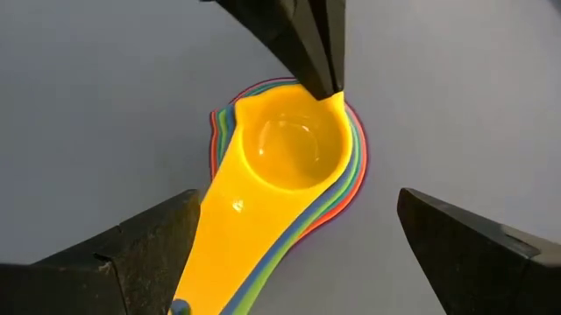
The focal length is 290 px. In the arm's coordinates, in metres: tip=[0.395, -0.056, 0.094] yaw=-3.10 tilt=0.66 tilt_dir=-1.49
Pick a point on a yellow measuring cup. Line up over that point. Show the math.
Yellow measuring cup: at (287, 157)
Where the gripper would land: (305, 212)
Gap right in the image ≈ -0.008 m
Gap up in the image ≈ 0.027 m
Image right, in the arm's axes = (cos(yaw), sin(yaw)) = (cos(-3.10), sin(-3.10)) = (-0.999, -0.042)
Image up, in the arm's axes = (-sin(yaw), cos(yaw)) = (0.042, -0.999)
Move = gap right * image right + gap up * image up = -0.008 * (-0.999, -0.042) + 0.027 * (0.042, -0.999) = (0.009, -0.027) m
Target = tip + move = (0.395, -0.056) + (0.009, -0.027) = (0.404, -0.083) m
Distance to move = sqrt(0.009^2 + (-0.027)^2) = 0.028 m
Lined up already (within 0.02 m)? 0.028 >= 0.02, so no
